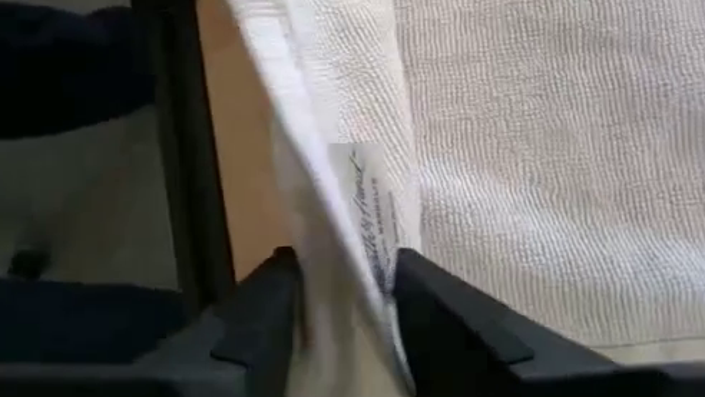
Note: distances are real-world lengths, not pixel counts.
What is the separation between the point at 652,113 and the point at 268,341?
0.463 feet

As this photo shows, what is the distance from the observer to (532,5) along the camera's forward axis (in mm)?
156

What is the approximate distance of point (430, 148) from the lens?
14.5 centimetres

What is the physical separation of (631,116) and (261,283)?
13.0 centimetres

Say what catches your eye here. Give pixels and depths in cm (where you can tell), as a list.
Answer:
- sewn label [361, 217]
- towel [545, 123]: 15.1 cm

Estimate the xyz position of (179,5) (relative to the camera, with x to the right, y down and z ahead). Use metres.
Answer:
(-0.062, -0.069, 0.161)

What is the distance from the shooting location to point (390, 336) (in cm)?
9.4

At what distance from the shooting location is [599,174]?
14.7 cm

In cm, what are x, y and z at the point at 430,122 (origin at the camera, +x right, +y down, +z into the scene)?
(2.4, -2.4, 14.7)

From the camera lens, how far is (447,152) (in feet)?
0.480

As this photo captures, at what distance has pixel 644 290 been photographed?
0.482 feet

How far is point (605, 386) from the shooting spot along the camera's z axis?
1.72 inches

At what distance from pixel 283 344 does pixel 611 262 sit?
4.35 inches

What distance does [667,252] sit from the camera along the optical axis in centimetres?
14.7

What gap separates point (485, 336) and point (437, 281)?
0.020 metres
